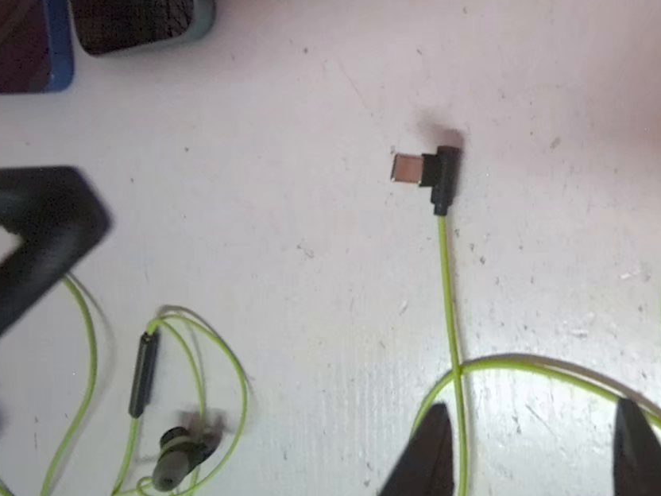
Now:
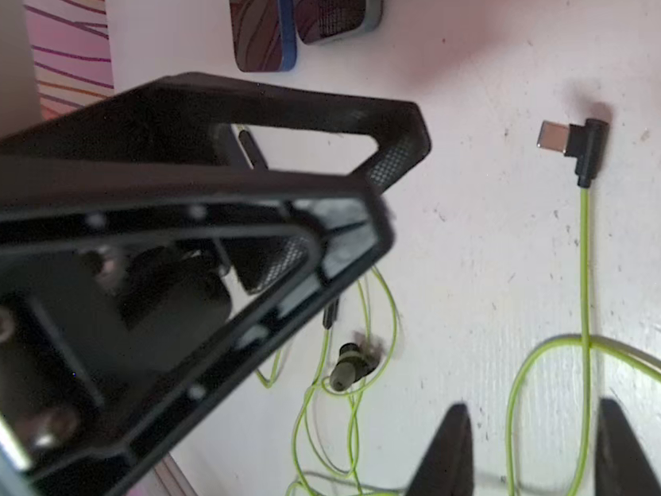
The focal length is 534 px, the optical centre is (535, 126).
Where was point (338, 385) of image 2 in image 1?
[166, 483]
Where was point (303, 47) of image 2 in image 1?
[86, 60]
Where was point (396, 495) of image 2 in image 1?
out of view
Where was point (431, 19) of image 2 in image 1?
[286, 26]
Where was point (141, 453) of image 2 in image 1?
moved
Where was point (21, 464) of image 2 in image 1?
out of view
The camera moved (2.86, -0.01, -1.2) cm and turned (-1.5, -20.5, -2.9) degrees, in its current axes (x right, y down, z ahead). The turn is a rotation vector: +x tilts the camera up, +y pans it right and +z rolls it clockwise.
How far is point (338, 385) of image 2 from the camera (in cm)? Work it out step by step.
Same point in image 1: (166, 483)
Lens distortion: small, but non-square pixels can throw off triangulation
Depth by eye ≈ 26.1 cm
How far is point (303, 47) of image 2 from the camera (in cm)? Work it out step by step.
Same point in image 1: (86, 60)
Lens distortion: small
Corrected for the turn = (86, 60) rotated by (1.5, 20.5, 2.9) degrees = (348, 45)
Disparity in x = 348 − 303 = 45 px
Pixels from centre = 348 − 535 = -187 px
Depth = (focal length × move right − pixels from centre × move ahead) / disparity = (534 × 2.86 − (-187) × (-1.2)) / 45 = (1527.24 − 224.4) / 45 = 1302.84 / 45 = 29.0 cm
